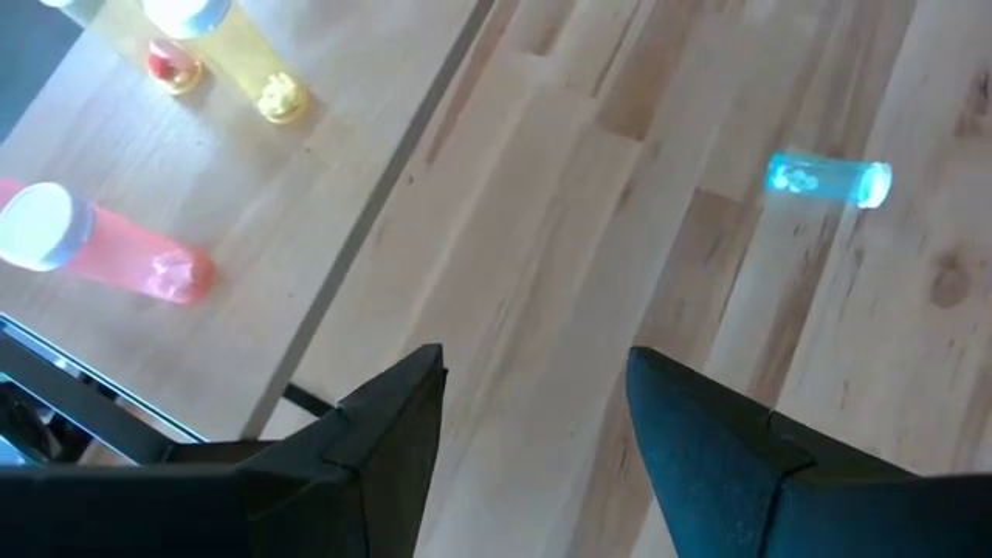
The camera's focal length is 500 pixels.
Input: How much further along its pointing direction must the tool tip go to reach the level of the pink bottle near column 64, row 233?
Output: approx. 1.8 in
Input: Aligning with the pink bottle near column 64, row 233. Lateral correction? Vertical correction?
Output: left by 5.4 in, up by 0.8 in
